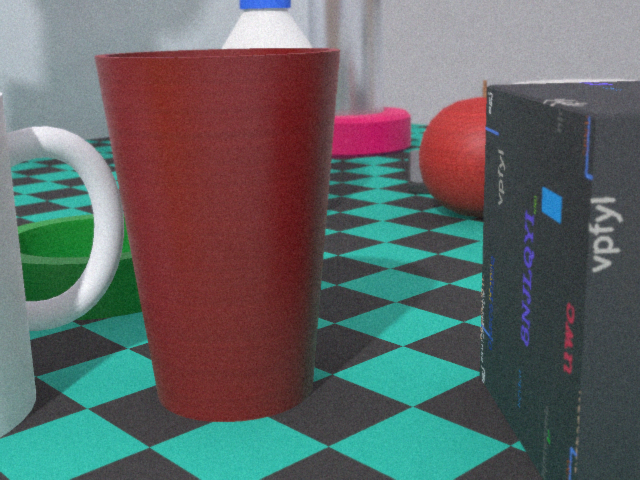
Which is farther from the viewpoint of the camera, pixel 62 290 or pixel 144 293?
pixel 62 290

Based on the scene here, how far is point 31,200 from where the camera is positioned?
601 millimetres

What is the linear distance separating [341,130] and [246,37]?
0.866 ft

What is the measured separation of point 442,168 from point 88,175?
0.834ft

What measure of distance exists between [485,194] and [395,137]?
1.634ft

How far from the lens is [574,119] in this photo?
0.621 ft

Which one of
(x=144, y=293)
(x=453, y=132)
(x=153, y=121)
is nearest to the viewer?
(x=153, y=121)

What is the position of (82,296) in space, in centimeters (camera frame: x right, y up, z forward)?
(-8.0, -1.9, 29.1)

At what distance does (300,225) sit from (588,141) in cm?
9.4

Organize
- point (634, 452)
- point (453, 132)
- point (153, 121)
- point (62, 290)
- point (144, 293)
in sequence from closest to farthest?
1. point (634, 452)
2. point (153, 121)
3. point (144, 293)
4. point (62, 290)
5. point (453, 132)

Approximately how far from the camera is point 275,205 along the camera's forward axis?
24.1cm

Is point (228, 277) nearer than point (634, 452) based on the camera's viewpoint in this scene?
No

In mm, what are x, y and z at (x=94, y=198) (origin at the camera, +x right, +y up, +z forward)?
(-76, 14, 289)

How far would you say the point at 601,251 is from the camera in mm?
184

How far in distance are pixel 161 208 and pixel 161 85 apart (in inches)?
1.37

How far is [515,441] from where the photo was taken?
244mm

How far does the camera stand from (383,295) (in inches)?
14.78

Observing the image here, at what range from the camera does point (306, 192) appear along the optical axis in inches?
9.75

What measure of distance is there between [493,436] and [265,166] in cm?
10.1

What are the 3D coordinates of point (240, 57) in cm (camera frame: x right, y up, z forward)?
(-2.1, 4.8, 22.4)

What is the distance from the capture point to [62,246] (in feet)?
1.393

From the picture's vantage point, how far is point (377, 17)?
75.7cm
